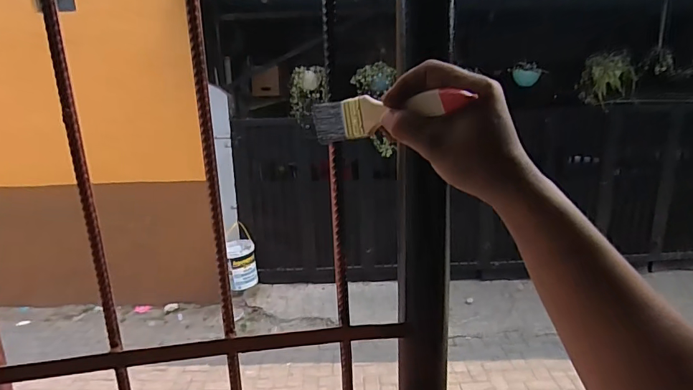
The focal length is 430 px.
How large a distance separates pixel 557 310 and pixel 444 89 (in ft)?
0.562

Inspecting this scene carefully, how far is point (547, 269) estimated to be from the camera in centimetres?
29.6

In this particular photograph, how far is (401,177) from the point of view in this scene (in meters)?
0.440

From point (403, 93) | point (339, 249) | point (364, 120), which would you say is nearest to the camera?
point (403, 93)

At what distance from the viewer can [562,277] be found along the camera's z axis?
0.288m

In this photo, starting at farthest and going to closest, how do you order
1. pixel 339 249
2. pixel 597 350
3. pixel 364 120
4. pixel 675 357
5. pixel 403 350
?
pixel 403 350 > pixel 339 249 > pixel 364 120 > pixel 597 350 > pixel 675 357

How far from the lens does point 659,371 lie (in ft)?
0.813

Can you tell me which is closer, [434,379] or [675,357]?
[675,357]

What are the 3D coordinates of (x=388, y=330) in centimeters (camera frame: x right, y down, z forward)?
(4.6, 14.8, 46.7)

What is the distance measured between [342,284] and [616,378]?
0.256m

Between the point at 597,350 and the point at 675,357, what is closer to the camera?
the point at 675,357

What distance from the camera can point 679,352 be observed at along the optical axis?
0.796 ft

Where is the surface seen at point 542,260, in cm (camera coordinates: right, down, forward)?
(13.6, 4.5, 29.6)

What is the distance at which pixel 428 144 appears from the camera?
1.022 ft

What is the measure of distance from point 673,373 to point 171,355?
425mm

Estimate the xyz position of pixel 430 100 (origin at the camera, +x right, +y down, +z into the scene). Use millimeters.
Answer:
(61, -69, 312)

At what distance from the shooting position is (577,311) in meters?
0.283

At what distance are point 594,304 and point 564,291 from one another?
0.019 meters

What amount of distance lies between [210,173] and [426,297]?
10.23 inches

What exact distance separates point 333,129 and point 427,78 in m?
0.118

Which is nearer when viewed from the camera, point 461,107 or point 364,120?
point 461,107

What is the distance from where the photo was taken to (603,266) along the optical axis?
0.880ft

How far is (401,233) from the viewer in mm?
457
